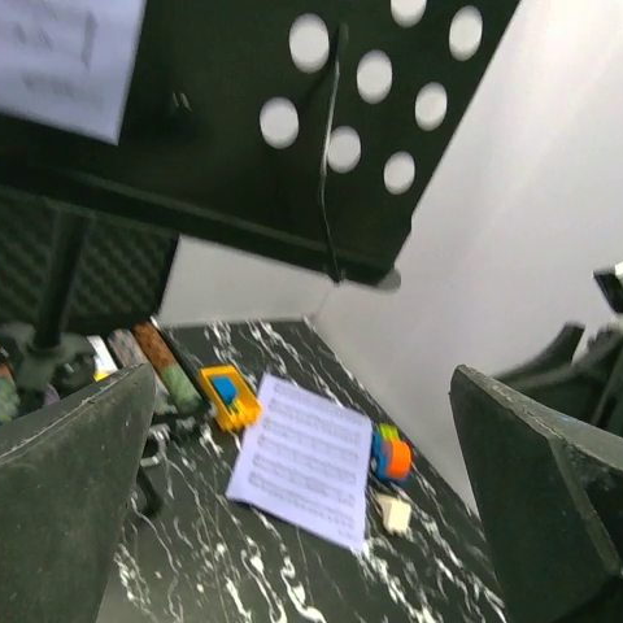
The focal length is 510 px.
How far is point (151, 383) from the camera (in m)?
0.153
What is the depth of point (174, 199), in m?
0.275
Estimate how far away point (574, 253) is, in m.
0.754
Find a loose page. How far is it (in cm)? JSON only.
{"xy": [299, 461], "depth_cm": 79.0}
